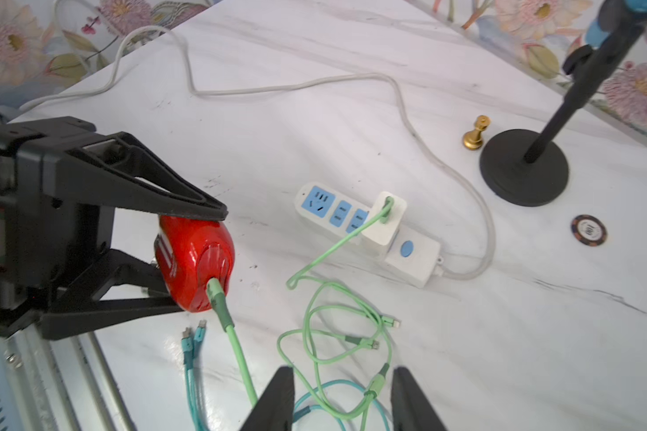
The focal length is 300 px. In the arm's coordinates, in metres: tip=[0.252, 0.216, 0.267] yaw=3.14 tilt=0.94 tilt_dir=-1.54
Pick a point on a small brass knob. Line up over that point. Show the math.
Small brass knob: pixel (474, 141)
Going straight down, the gripper lands at: (353, 386)
Error right in the image: about 0.178 m
Error up in the image: about 0.292 m
Image right, in the arm's axes = (cos(yaw), sin(yaw)) = (cos(3.14), sin(3.14)) = (-1.000, 0.002)
Image up, in the arm's axes = (-sin(yaw), cos(yaw)) = (-0.002, -1.000)
Move = error right * image right + error up * image up = 0.178 * (-1.000, 0.002) + 0.292 * (-0.002, -1.000) = (-0.179, -0.292) m
New position = tip + move = (0.252, 0.216) + (-0.179, -0.292) = (0.073, -0.076) m
Distance to move = sqrt((-0.179)^2 + (-0.292)^2) = 0.342 m
Already lined up (within 0.02 m)? 0.342 >= 0.02, so no
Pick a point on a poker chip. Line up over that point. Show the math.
Poker chip: pixel (586, 227)
Going straight down, the gripper lands at: (353, 386)
Error right in the image: about 0.299 m
Error up in the image: about 0.167 m
Image right, in the arm's axes = (cos(yaw), sin(yaw)) = (cos(3.14), sin(3.14)) = (-1.000, 0.002)
Image up, in the arm's axes = (-sin(yaw), cos(yaw)) = (-0.002, -1.000)
Move = error right * image right + error up * image up = 0.299 * (-1.000, 0.002) + 0.167 * (-0.002, -1.000) = (-0.299, -0.166) m
New position = tip + move = (0.252, 0.216) + (-0.299, -0.166) = (-0.047, 0.050) m
Distance to move = sqrt((-0.299)^2 + (-0.166)^2) = 0.342 m
Already lined up (within 0.02 m)? 0.342 >= 0.02, so no
